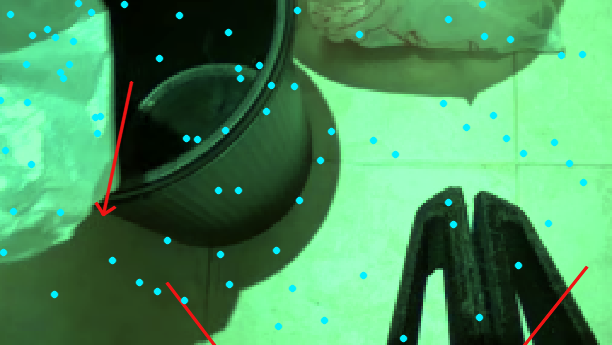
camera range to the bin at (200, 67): 75 cm
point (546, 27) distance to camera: 69 cm
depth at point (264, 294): 68 cm
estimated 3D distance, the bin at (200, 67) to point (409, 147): 24 cm
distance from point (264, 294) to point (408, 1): 31 cm
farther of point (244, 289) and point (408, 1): point (244, 289)
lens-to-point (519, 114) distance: 69 cm
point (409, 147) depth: 70 cm
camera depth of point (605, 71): 69 cm
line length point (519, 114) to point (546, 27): 9 cm
